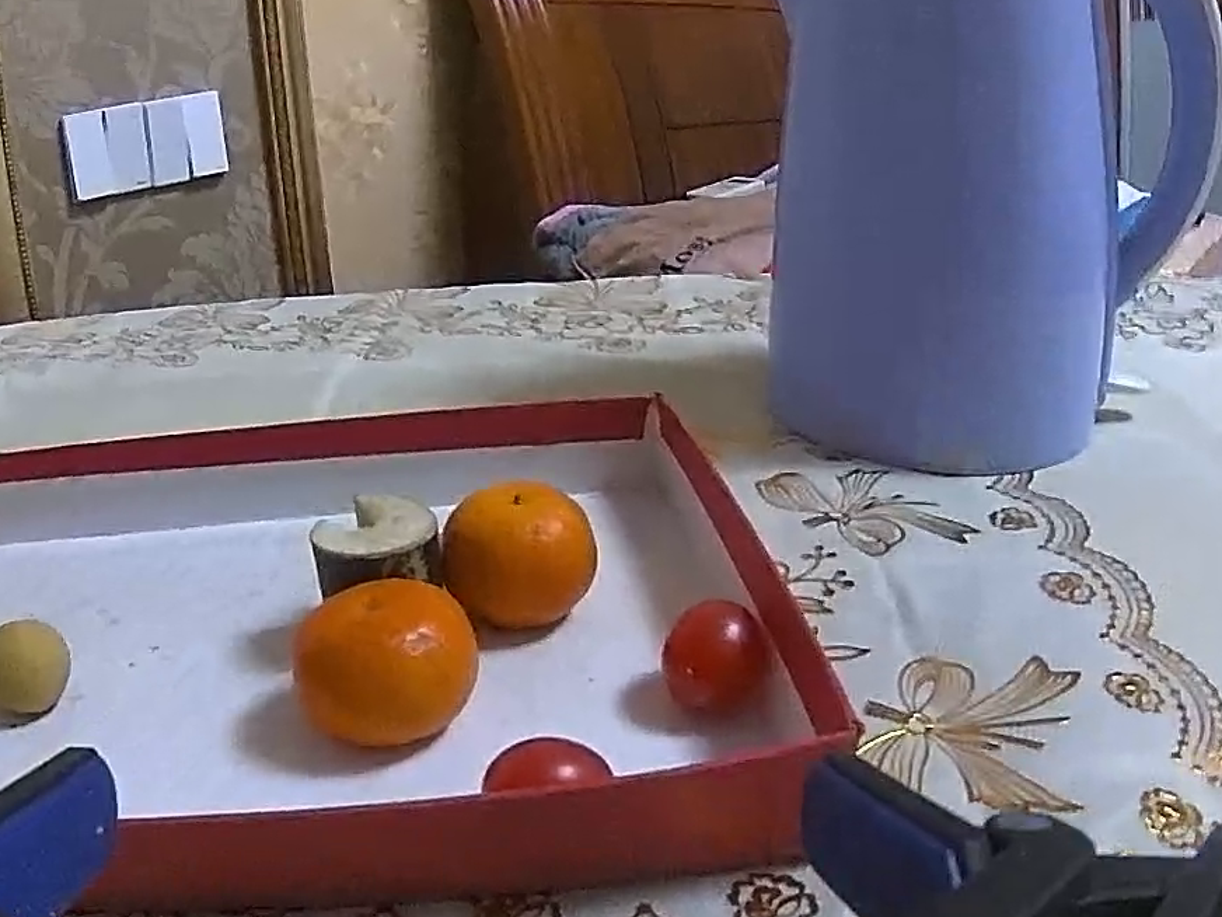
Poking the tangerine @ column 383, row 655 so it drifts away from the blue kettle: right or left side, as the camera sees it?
Right
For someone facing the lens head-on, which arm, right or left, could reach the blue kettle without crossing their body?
Left
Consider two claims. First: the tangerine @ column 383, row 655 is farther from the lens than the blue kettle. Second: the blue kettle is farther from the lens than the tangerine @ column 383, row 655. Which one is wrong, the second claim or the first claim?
The first claim
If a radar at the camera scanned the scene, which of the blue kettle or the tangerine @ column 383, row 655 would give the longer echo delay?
The blue kettle
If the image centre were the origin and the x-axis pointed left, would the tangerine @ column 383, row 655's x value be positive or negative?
Positive
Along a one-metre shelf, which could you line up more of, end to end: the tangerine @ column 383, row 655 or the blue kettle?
The tangerine
